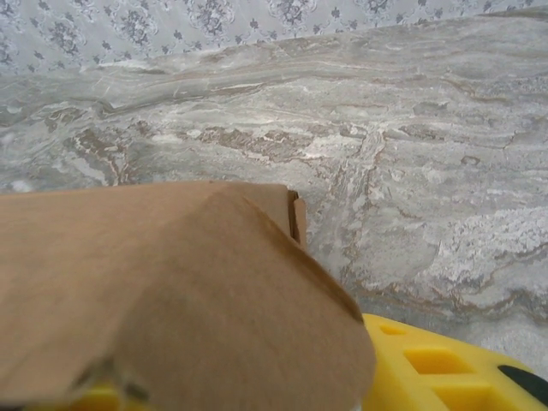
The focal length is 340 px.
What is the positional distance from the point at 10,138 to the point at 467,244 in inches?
19.94

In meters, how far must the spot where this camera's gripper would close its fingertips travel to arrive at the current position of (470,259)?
0.186

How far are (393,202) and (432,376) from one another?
0.711 ft

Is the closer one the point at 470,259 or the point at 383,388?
the point at 383,388

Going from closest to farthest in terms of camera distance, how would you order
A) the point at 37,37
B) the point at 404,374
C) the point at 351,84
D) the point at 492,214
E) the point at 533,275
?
the point at 404,374 → the point at 533,275 → the point at 492,214 → the point at 351,84 → the point at 37,37

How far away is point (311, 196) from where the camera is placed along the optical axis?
28.1cm

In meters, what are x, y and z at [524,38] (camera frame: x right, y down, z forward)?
(0.287, -0.192, 0.382)

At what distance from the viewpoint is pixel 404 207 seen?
0.260m

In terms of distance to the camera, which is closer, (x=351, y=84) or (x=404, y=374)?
(x=404, y=374)

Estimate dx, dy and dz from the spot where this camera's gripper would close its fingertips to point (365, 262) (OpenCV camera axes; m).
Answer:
(0.062, 0.004, 0.142)

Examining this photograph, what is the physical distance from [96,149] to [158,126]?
0.073 meters

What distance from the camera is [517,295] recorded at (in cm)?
20.6

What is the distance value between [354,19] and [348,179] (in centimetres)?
30.7

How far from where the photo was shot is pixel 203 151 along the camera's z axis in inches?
13.32

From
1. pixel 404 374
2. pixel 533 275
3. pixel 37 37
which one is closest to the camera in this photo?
pixel 404 374

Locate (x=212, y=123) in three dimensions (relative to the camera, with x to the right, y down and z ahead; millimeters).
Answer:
(-68, -90, 365)

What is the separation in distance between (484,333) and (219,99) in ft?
1.117

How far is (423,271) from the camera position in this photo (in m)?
0.225

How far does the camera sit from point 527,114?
0.305 m

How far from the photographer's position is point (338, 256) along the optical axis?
242 mm

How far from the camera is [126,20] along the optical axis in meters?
0.479

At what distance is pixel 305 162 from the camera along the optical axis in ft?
1.007

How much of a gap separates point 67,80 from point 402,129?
47.3 centimetres

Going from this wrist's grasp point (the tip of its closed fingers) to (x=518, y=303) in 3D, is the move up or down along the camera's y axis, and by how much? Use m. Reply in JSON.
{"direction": "down", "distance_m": 0.025}

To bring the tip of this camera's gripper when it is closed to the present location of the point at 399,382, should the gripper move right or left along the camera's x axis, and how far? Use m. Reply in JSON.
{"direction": "right", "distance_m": 0.021}

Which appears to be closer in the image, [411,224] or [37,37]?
[411,224]

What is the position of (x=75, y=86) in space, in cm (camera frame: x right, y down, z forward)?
(-28.4, -16.9, 47.1)
